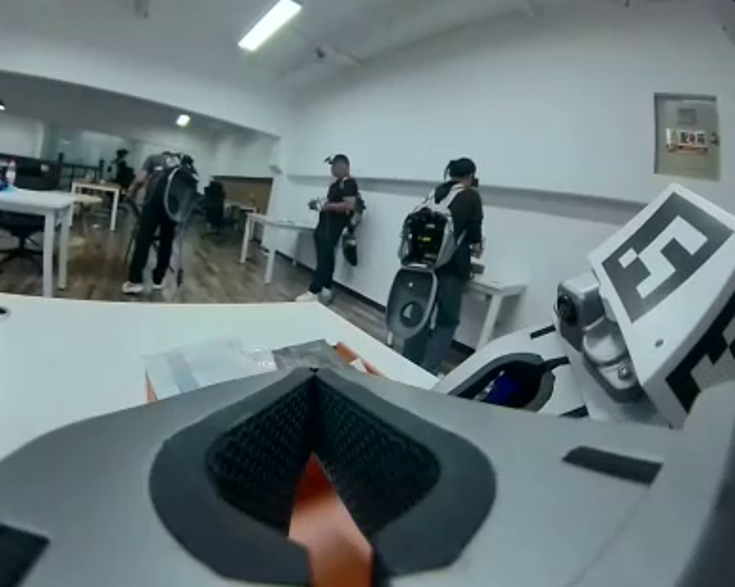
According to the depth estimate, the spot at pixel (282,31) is 2.53 meters from the camera.
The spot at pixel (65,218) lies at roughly 1.33 meters from the camera.
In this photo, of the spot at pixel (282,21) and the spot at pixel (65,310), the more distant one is the spot at pixel (282,21).
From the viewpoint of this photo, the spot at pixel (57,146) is 2.40 meters away.
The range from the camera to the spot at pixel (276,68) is 3.46 meters.
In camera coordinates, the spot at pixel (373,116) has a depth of 2.99 meters.
